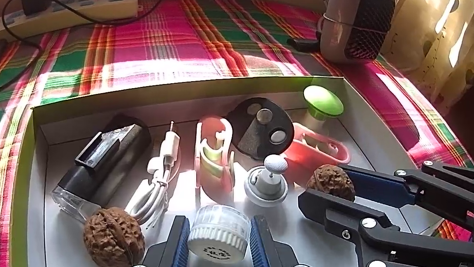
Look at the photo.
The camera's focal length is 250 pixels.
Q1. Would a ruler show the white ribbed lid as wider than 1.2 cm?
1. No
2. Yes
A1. 2

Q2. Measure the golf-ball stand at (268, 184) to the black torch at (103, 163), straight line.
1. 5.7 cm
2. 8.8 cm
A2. 2

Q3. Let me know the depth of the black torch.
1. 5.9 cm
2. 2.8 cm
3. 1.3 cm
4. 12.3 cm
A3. 4

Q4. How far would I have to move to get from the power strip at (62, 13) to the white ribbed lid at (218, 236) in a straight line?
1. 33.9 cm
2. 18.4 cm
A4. 1

